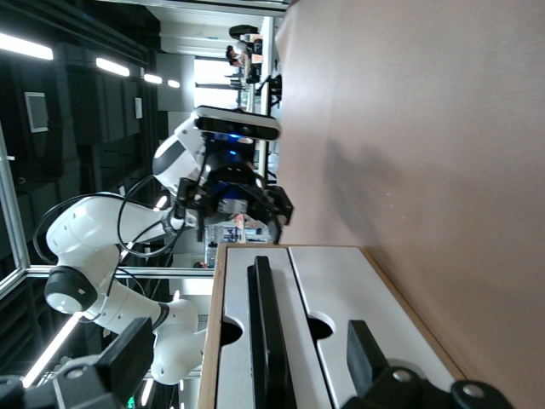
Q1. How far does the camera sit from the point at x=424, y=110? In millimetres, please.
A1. 327mm

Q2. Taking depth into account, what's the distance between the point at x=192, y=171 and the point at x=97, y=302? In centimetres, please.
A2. 44.8cm

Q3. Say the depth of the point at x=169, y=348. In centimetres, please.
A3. 85.8cm

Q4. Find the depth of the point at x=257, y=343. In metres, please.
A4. 0.257m

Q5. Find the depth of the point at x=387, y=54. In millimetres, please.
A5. 413mm

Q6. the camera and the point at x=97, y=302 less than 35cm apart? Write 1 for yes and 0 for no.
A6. 0

